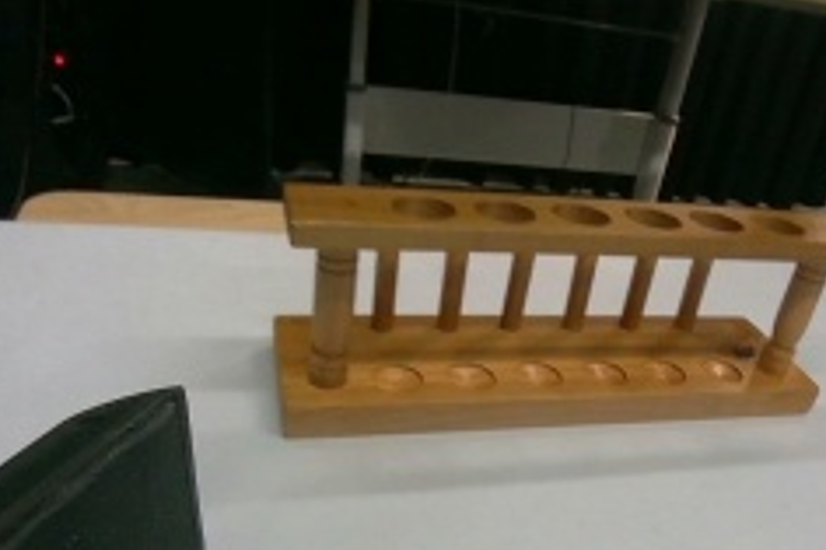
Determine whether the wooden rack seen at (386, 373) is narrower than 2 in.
No
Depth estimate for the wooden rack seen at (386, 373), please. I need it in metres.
0.300 m
